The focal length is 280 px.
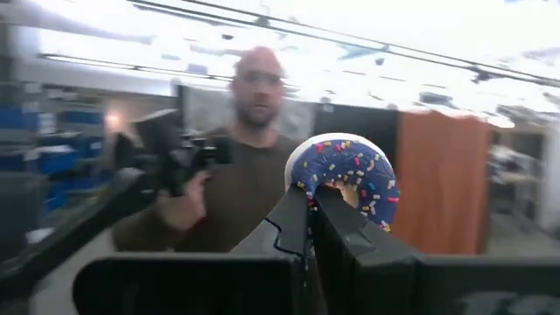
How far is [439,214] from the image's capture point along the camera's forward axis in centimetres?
234.8

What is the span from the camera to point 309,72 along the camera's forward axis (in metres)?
3.428

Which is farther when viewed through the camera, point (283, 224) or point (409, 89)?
point (409, 89)

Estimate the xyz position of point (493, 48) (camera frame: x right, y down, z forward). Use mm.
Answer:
(2657, -1330, 3455)

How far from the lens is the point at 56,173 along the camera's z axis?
289.7 centimetres

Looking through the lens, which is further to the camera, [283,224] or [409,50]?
[409,50]

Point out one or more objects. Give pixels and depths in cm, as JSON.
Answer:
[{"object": "blue sprinkled donut", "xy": [343, 175], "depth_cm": 10.7}]

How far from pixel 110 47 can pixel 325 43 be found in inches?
98.04

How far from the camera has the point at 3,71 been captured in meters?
2.661

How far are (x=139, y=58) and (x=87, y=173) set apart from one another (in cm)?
143.0

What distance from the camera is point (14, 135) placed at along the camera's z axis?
2691mm

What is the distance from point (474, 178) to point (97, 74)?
4.005m

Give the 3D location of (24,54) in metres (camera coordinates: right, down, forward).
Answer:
(-2.641, -1.047, 2.889)

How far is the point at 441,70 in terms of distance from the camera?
360.7cm

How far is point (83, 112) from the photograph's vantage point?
3175 millimetres

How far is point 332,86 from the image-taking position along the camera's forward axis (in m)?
3.450

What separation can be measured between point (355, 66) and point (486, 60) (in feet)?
5.377

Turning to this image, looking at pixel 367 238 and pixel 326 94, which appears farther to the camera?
pixel 326 94
